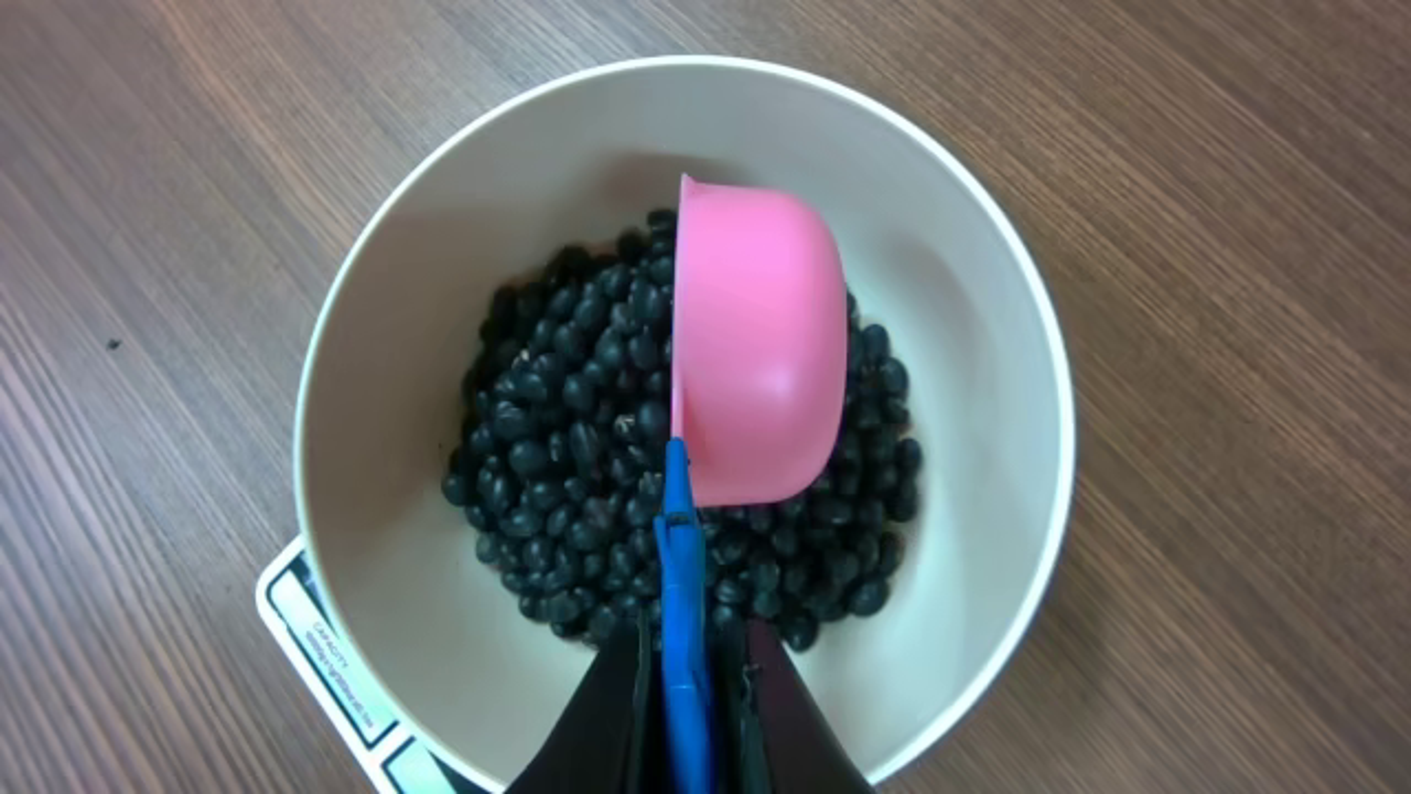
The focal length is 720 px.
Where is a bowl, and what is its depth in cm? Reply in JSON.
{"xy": [552, 175], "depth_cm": 18.9}
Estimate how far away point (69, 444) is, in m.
0.286
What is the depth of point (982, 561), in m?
0.158
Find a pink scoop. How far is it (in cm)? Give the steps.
Position in the image: (761, 294)
Edge pixels: (759, 190), (759, 501)
Size in pixels = 501 − 190 = 311 px
Actual size ≈ 6.5 cm
Distance = focal length × actual size / size in pixels = 720 × 6.5 / 311 = 15.0 cm
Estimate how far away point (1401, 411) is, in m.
0.226
